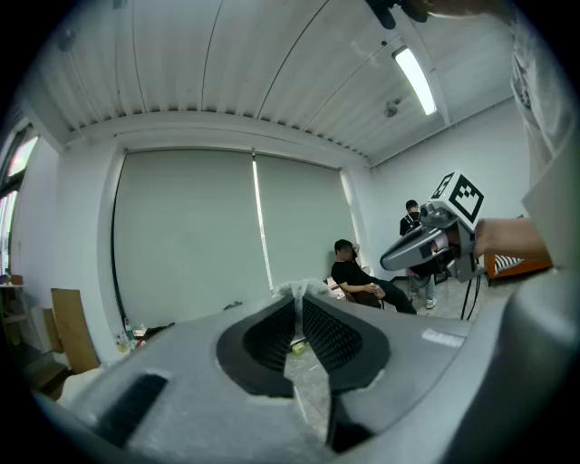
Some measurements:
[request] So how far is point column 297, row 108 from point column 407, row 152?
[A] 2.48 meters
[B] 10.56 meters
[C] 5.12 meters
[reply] [A] 2.48 meters
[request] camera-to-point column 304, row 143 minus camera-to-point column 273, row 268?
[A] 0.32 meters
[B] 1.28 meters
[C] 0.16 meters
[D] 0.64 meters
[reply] [A] 0.32 meters
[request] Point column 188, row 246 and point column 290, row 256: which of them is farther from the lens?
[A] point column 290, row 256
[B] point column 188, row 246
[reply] [A] point column 290, row 256
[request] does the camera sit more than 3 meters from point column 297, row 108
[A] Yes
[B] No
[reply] [B] No
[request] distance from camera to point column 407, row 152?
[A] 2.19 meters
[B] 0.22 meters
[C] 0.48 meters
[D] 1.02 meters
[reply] [A] 2.19 meters
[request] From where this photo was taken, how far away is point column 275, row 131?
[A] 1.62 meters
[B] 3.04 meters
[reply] [A] 1.62 meters
